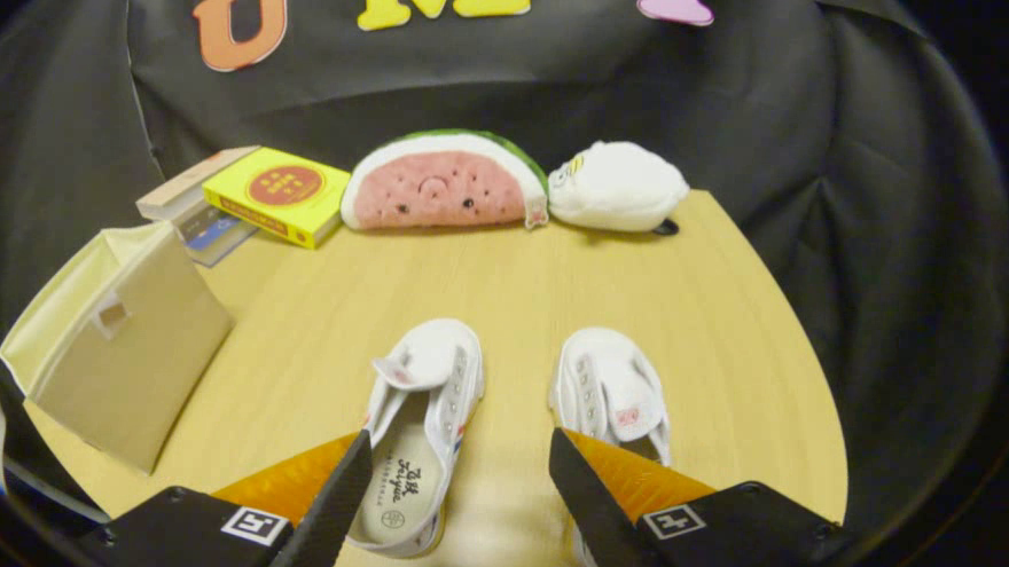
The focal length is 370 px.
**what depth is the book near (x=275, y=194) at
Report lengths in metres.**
0.539 metres

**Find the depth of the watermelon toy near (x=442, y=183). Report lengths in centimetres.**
48.6 centimetres

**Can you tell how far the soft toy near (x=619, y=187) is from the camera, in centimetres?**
44.4 centimetres

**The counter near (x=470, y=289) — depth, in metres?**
0.433 metres

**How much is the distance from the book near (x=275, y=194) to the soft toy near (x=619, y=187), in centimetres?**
52.6 centimetres

